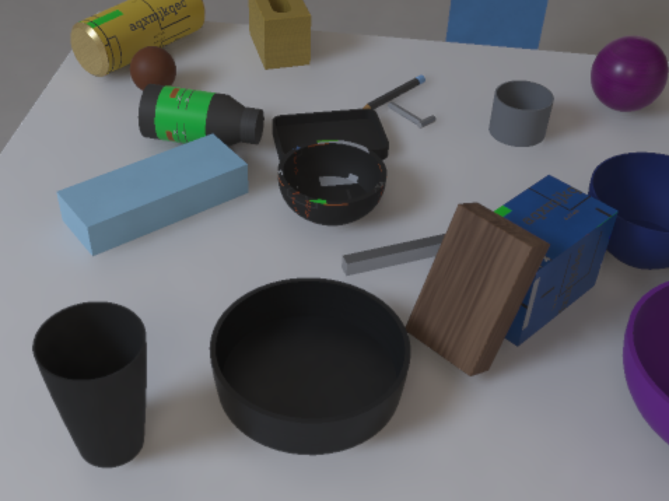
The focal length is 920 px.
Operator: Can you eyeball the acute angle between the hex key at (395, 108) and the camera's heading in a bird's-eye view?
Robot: 43°
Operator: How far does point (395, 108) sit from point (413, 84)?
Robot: 0.045 m
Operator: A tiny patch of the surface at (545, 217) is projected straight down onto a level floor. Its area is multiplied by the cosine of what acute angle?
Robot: 0°
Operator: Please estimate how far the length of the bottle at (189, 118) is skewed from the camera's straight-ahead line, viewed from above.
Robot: 80°
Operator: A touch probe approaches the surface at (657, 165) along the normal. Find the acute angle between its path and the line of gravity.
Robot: 85°
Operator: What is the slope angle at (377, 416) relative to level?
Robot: 85°
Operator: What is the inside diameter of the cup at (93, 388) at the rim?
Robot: 0.060 m
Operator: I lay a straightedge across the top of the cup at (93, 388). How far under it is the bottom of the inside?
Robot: 0.085 m
